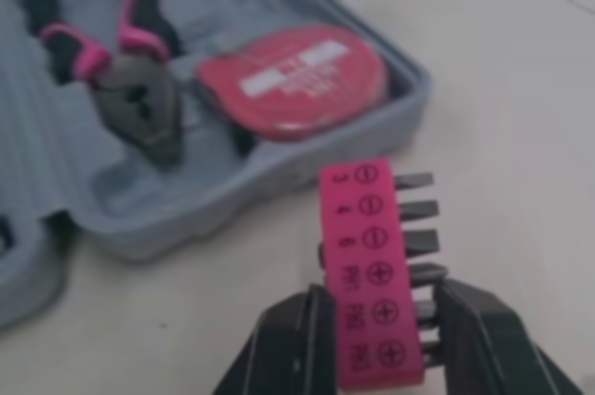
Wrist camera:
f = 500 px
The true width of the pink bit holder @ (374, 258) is 1.7cm.
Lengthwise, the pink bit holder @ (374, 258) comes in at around 4.7cm.
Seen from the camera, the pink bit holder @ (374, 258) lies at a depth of 9.9cm.
